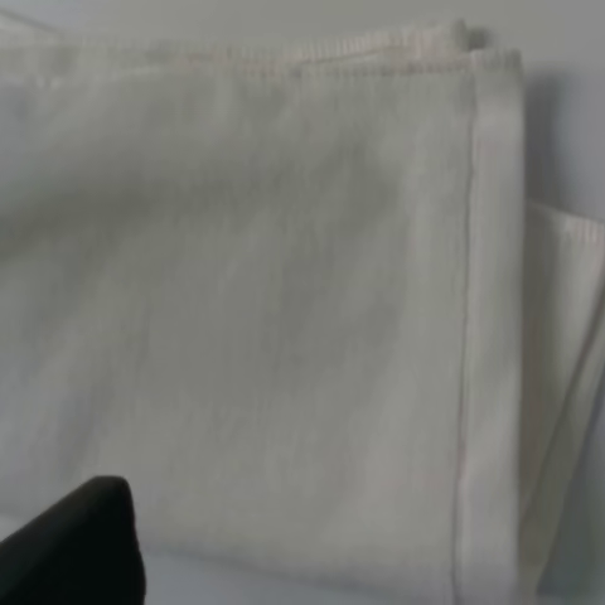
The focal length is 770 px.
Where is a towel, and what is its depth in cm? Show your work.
Position in the image: (281, 345)
Endpoints: (317, 44), (317, 579)
Apparent size = 579 - 44 = 535 px
Physical size ≈ 19.2 cm
Distance = focal length * physical size / apparent size = 770 * 19.2 / 535 = 27.6 cm
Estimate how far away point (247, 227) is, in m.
0.28
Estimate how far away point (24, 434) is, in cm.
28.1
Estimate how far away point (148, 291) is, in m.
0.28
